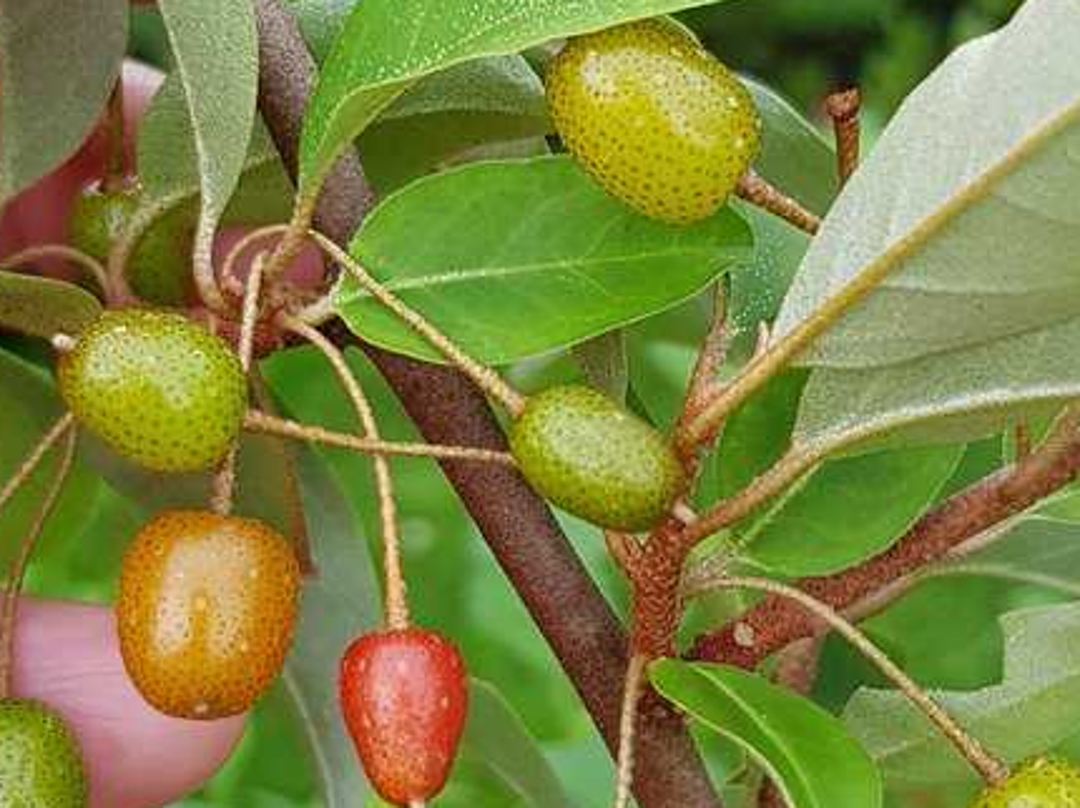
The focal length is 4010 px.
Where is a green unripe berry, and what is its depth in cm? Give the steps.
Position in the image: (651, 119)
Opposite edges: (568, 43), (734, 191)
Size in pixels = sqrt((734 - 568)^2 + (191 - 43)^2) = 222 px
Actual size ≈ 1.3 cm
Depth = focal length * actual size / size in pixels = 4010 * 1.3 / 222 = 23.5 cm
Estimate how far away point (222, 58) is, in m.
0.242
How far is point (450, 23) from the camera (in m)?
0.238
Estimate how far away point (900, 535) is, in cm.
26.0
